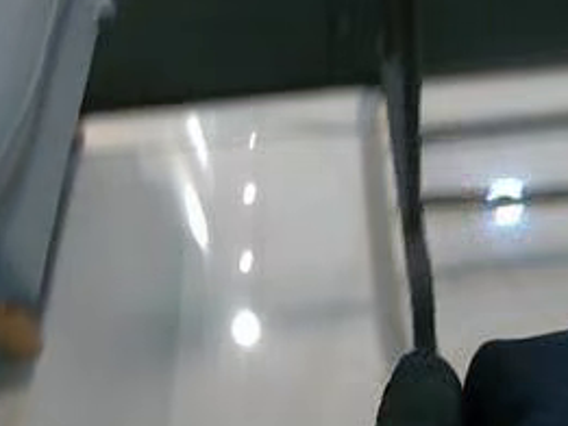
> What is the depth value of the spot at (175, 120)?
50.4 inches.
> Tell me the distance from the viewpoint to the spot at (366, 122).
48.0 inches.
> How much distance separates the camera from the spot at (109, 253)?
44.3 inches.
